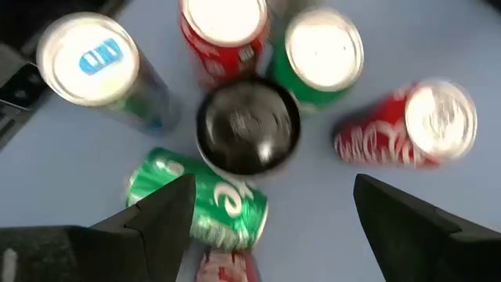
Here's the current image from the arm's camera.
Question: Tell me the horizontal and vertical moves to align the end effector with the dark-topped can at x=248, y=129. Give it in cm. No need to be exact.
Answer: 1 cm to the left, then 2 cm up

